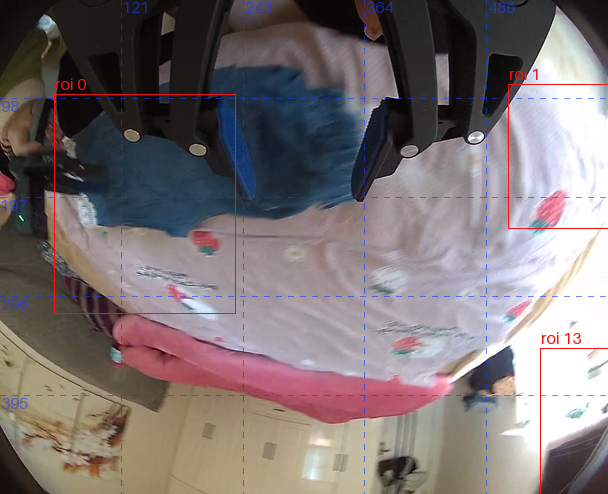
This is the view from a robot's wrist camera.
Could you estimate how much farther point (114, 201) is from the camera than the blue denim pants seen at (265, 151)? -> 0.103 m
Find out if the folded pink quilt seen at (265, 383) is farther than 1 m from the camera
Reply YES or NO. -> NO
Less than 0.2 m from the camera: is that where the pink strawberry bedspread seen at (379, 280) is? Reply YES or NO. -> NO
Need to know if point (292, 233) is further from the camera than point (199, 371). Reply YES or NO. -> NO
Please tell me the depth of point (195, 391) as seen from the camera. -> 2.430 m
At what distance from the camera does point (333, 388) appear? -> 0.723 m
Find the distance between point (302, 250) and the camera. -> 0.349 m
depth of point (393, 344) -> 0.528 m
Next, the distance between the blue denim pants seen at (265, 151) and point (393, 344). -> 0.529 m
